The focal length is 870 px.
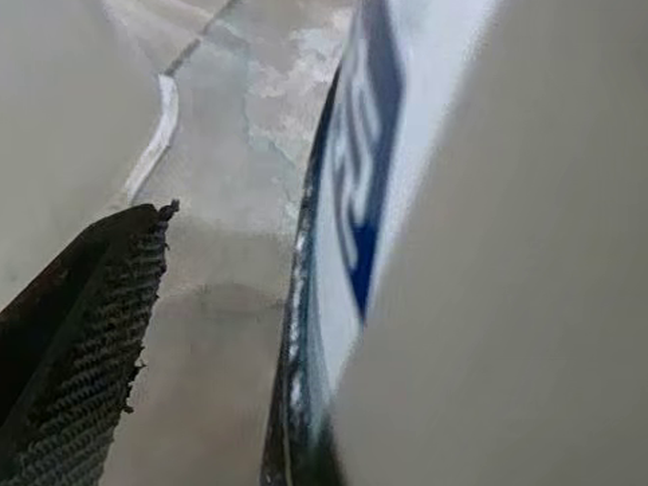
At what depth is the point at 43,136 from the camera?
264 mm

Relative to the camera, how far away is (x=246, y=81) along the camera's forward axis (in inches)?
13.45

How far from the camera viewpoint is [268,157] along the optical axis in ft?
1.06

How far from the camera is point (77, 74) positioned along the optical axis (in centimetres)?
27.3

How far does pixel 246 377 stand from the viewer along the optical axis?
10.95 inches

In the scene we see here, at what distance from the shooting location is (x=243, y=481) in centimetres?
26.1

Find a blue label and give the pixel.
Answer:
(369, 144)

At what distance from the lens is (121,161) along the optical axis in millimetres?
307

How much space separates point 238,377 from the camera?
0.912 feet
